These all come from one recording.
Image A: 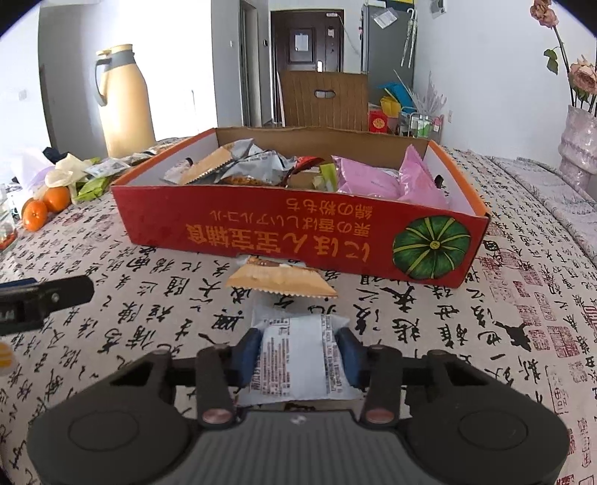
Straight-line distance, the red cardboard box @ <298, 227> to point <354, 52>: 187 in.
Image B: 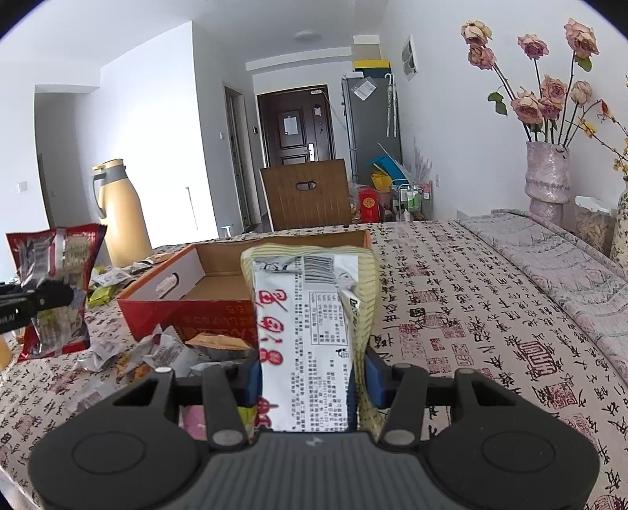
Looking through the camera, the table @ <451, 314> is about 13 in away.
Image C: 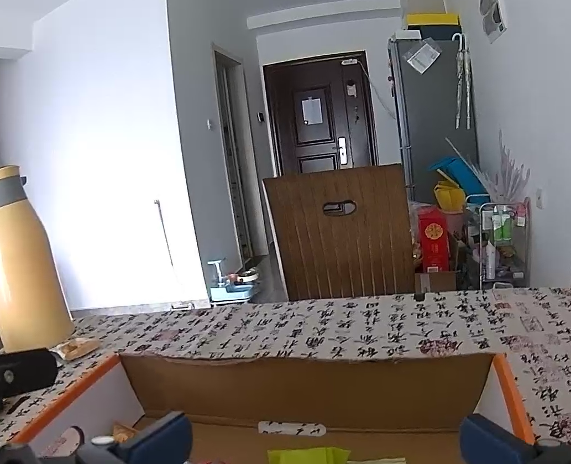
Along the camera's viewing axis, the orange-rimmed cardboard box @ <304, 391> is 12 in out.
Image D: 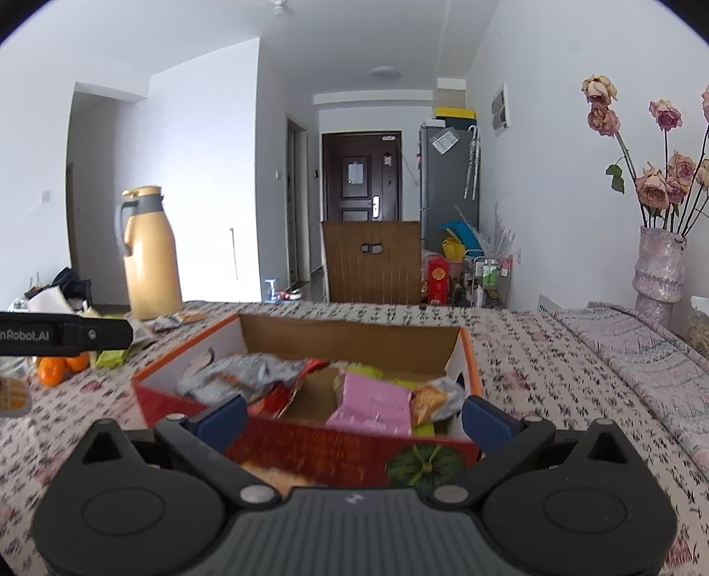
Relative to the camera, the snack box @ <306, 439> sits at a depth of 9 in.
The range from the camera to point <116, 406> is 13 in.
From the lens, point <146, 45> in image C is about 102 in away.
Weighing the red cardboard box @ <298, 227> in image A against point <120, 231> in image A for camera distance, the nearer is the red cardboard box @ <298, 227> in image A.
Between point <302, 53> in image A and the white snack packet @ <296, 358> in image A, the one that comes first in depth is the white snack packet @ <296, 358> in image A.
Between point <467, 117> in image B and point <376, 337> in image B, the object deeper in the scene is point <467, 117> in image B.
